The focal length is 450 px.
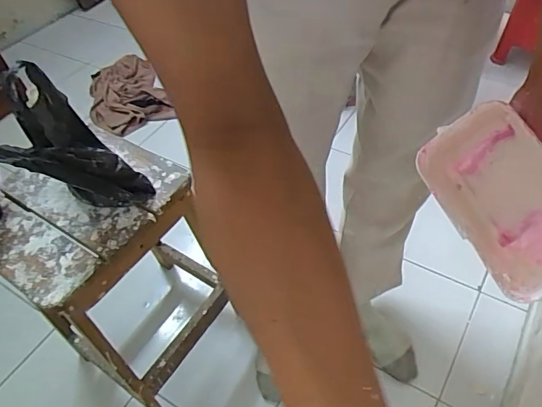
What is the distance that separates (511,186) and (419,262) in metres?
0.729

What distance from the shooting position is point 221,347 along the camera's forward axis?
108.6 cm

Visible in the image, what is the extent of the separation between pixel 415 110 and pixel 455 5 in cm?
14.4

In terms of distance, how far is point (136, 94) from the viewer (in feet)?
5.923

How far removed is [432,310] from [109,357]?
74.3cm

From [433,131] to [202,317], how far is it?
2.009ft

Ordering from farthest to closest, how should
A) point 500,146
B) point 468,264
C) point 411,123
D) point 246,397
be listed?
1. point 468,264
2. point 246,397
3. point 411,123
4. point 500,146

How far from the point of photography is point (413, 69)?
22.97 inches

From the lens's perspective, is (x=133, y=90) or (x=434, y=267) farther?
(x=133, y=90)

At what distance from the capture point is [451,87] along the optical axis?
1.905 feet

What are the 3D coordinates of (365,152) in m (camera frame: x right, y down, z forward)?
(0.151, -0.081, 0.707)

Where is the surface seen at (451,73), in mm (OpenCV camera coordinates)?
(236, -170, 570)

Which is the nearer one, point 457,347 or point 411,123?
point 411,123

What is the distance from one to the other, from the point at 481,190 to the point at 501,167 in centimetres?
3.3

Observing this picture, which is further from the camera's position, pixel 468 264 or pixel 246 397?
pixel 468 264

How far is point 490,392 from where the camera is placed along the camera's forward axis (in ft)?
3.106

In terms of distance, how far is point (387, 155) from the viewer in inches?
26.35

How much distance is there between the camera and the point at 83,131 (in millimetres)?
708

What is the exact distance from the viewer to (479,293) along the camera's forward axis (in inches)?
43.20

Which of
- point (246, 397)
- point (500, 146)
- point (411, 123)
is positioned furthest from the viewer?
point (246, 397)

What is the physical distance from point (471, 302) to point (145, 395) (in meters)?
0.784

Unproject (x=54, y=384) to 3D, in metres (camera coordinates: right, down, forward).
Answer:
(-0.535, 0.446, 1.135)

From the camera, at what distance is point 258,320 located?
26.2cm
